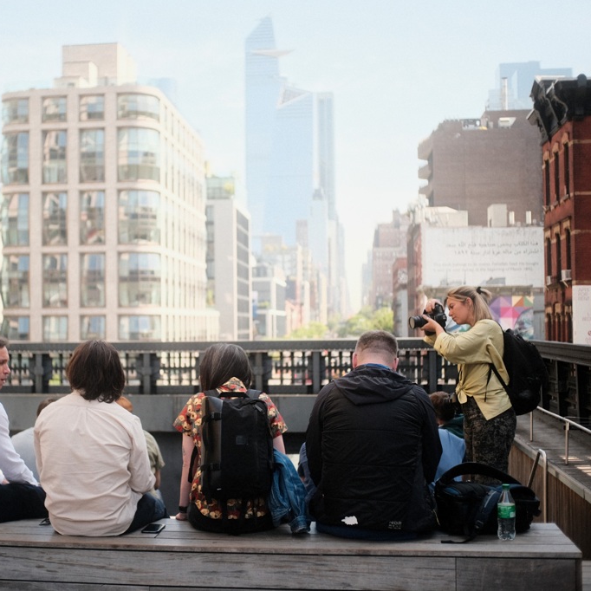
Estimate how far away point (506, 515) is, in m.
4.492
